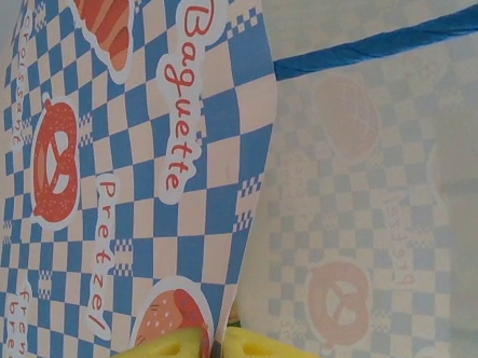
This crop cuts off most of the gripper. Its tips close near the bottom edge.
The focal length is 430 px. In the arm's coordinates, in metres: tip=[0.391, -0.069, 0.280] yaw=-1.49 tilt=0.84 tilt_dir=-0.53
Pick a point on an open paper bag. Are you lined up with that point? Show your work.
Open paper bag: pixel (139, 146)
Where the gripper would land if it went straight down: (137, 331)
Error right in the image ≈ -0.005 m
Error up in the image ≈ 0.054 m
Image right, in the arm's axes = (cos(yaw), sin(yaw)) = (cos(-1.49), sin(-1.49)) = (0.081, -0.997)
Image up, in the arm's axes = (-sin(yaw), cos(yaw)) = (0.997, 0.081)
Move = error right * image right + error up * image up = -0.005 * (0.081, -0.997) + 0.054 * (0.997, 0.081) = (0.053, 0.009) m
Goal = tip + move = (0.391, -0.069) + (0.053, 0.009) = (0.444, -0.060) m
Distance to move = sqrt(0.053^2 + 0.009^2) = 0.054 m
Lined up (within 0.02 m)? 0.054 >= 0.02, so no
